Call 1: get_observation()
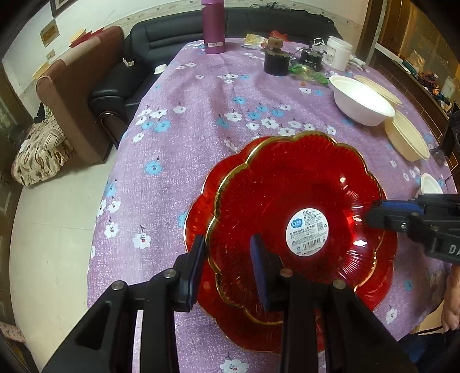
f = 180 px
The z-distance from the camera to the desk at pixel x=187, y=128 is 23.1 centimetres.
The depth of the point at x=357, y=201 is 14.2 centimetres.
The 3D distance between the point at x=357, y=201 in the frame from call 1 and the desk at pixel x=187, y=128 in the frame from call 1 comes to 22.8 centimetres.
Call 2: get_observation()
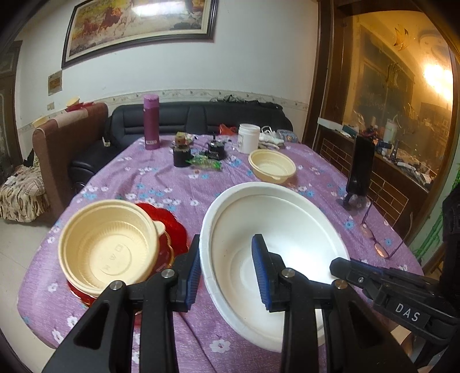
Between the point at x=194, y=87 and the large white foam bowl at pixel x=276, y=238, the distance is 184.3 centimetres.
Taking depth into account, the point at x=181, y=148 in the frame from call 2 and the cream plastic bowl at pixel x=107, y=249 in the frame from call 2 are 39.2 centimetres apart.
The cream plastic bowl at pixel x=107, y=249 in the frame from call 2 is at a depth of 20.7 centimetres.
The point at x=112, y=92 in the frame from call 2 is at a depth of 138.6 centimetres.
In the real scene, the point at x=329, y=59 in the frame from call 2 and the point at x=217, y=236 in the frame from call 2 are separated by 194.3 centimetres, point to point.
